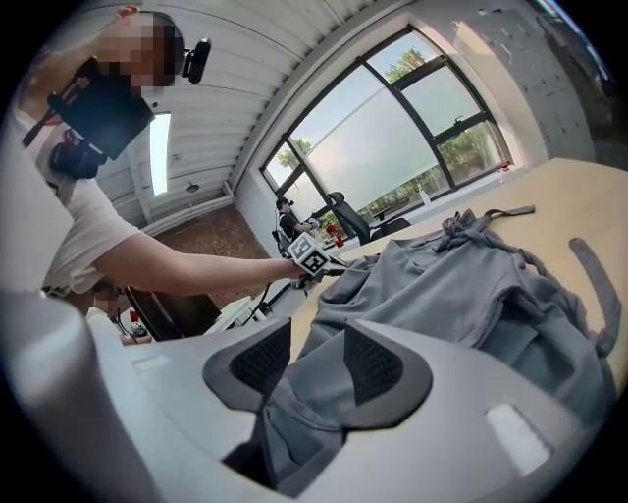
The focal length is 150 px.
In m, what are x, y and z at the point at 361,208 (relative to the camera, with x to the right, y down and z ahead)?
(0.657, -0.607, 2.218)

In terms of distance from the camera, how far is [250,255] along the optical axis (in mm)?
3158

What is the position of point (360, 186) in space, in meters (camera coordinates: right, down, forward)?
(0.608, -0.911, 2.053)

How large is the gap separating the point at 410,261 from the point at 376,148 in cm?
201.8

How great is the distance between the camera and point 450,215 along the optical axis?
368 mm

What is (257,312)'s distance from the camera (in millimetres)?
1159

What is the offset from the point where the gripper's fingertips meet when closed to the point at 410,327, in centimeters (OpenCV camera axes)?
(12.6, 5.1, 5.4)

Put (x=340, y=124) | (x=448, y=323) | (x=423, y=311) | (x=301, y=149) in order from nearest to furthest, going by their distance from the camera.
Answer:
(x=448, y=323) → (x=423, y=311) → (x=340, y=124) → (x=301, y=149)

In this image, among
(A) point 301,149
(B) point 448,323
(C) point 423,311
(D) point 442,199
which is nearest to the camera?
(B) point 448,323

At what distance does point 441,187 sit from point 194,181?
3.883 m

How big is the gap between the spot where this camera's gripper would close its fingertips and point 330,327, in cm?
17.4

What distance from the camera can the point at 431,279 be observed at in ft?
0.674

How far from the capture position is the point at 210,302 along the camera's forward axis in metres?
0.971

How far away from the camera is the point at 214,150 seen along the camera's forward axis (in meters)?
1.807

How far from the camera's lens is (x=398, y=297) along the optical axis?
209 mm

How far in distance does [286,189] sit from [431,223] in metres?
2.669

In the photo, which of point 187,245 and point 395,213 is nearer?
point 395,213

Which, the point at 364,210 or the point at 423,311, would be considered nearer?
the point at 423,311

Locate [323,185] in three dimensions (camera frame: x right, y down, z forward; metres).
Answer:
(0.062, -1.028, 2.319)

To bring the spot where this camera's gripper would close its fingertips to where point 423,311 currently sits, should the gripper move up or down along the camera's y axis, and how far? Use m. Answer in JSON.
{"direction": "down", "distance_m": 0.032}

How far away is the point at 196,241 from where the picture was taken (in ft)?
7.899

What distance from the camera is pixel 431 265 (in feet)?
0.823

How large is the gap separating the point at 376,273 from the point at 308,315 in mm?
221

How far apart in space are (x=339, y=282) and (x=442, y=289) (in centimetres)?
23.5

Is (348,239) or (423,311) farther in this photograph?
(348,239)

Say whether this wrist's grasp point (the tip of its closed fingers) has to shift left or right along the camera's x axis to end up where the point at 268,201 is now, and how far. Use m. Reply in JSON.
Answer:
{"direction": "left", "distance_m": 0.970}

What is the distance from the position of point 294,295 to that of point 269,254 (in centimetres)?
123.1
